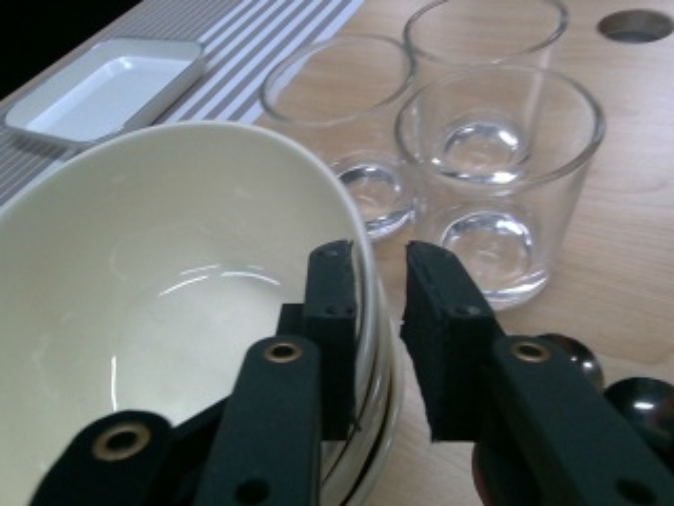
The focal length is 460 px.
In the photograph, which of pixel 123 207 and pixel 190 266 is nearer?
pixel 123 207

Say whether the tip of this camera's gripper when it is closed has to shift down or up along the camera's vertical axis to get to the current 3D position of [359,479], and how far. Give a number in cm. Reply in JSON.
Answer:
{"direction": "down", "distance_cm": 3.5}

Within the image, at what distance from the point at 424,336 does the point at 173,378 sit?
0.352 feet

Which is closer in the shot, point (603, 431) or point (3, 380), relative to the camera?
point (603, 431)

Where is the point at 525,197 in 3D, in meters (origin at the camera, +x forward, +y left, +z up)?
(0.151, -0.062, 0.018)

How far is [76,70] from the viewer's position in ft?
1.484

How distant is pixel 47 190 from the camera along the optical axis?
0.125 m

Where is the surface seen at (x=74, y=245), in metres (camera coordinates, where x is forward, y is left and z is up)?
(0.141, 0.081, 0.002)

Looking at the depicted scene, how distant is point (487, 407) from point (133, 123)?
363mm

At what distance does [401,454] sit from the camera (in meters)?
0.182

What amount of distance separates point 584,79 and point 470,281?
28.7 cm

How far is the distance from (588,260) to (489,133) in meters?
0.078

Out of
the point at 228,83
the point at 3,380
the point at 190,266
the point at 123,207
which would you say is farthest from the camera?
the point at 228,83

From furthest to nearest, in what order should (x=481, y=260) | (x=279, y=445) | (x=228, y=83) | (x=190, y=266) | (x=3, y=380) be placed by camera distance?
1. (x=228, y=83)
2. (x=481, y=260)
3. (x=190, y=266)
4. (x=3, y=380)
5. (x=279, y=445)

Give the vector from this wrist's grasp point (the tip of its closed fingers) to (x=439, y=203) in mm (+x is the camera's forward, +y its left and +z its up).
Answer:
(55, -27, 27)

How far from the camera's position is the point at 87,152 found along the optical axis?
127 millimetres

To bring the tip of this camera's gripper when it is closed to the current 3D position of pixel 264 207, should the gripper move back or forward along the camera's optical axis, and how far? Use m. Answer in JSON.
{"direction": "forward", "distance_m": 0.033}

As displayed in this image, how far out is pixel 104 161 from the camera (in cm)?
13.0

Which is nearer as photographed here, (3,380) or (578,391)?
(578,391)

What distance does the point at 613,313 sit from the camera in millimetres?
200

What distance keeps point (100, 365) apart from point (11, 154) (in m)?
0.344

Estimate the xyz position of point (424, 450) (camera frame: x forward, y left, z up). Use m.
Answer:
(0.181, -0.035, -0.079)

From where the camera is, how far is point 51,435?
0.410 feet

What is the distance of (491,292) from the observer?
0.206 metres

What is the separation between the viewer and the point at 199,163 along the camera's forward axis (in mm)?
138

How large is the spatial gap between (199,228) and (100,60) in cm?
40.7

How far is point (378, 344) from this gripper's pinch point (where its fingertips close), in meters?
0.028
